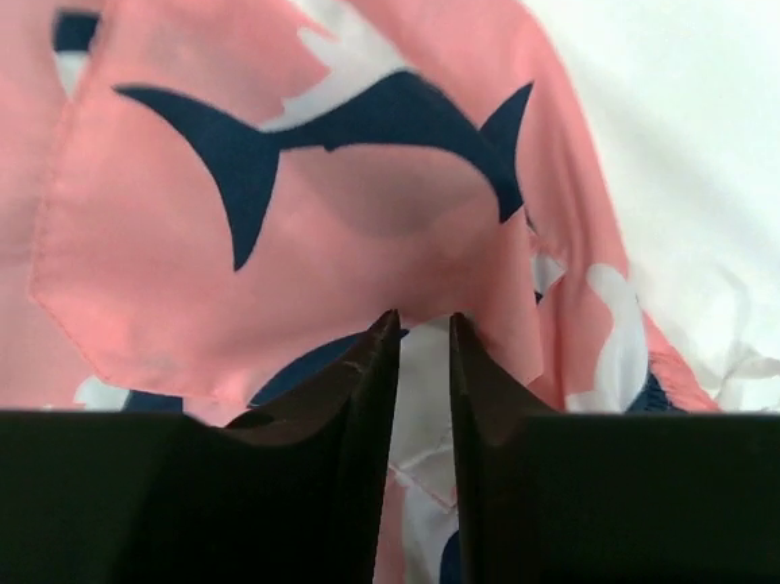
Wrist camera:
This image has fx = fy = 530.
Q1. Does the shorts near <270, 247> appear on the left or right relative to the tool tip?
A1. For the shorts near <270, 247>, it's left.

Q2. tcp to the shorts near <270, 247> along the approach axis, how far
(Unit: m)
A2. Around 0.011 metres forward.

